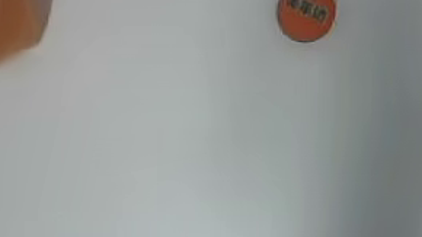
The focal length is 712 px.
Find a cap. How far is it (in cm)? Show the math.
Position in the image: (306, 9)
Opposite edges: (277, 10), (337, 10)
Apparent size = 337 - 277 = 60 px
Actual size ~ 2.9 cm
Depth = focal length * actual size / apparent size = 712 * 2.9 / 60 = 34.4 cm
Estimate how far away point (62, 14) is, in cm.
34.7
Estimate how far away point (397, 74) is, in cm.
35.5
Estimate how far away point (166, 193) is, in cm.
35.1
